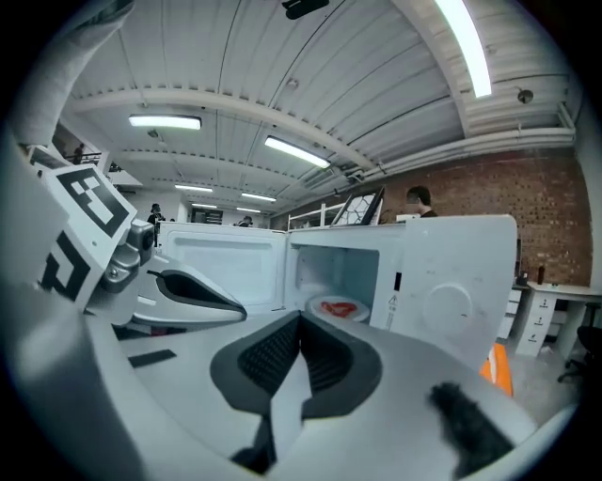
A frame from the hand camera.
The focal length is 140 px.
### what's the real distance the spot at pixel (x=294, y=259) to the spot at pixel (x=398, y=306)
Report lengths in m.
0.315

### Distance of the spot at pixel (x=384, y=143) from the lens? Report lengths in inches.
73.9

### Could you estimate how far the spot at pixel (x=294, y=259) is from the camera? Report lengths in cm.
40.9

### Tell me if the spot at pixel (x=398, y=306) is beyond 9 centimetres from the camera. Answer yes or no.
yes

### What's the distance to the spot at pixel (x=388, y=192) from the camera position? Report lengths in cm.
233.4

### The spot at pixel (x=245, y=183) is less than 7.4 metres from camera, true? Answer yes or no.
yes

